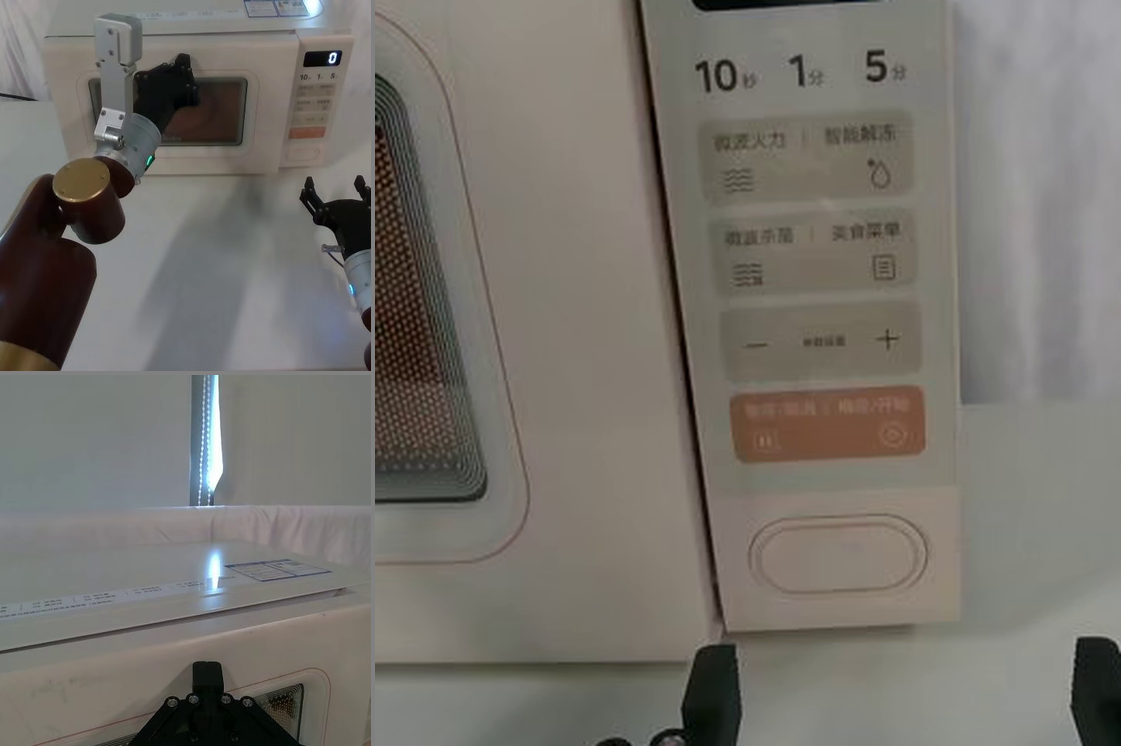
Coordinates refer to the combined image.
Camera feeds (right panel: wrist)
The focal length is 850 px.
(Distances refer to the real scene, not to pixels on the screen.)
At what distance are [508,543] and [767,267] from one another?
12.6 centimetres

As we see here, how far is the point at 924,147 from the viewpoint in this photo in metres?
0.224

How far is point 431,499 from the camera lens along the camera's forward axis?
287 mm

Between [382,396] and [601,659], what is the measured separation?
11.3cm

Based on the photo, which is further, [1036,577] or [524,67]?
[1036,577]

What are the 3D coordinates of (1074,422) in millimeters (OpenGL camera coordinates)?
(178, -27, -444)

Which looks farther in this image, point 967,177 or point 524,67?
point 967,177

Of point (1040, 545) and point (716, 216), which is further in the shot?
point (1040, 545)

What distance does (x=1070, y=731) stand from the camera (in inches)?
9.53

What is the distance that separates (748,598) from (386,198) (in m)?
0.161

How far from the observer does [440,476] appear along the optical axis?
0.934 ft

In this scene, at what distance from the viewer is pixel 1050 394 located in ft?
1.829

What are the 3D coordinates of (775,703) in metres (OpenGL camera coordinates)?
(0.009, -0.106, -0.270)

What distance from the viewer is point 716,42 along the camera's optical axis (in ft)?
0.733

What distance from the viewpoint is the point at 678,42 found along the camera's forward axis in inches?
8.85

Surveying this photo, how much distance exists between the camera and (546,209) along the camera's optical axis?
0.807 ft

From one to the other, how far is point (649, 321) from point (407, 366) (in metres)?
0.077

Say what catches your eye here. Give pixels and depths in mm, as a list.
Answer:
- wide cream button (840, 557): 270 mm
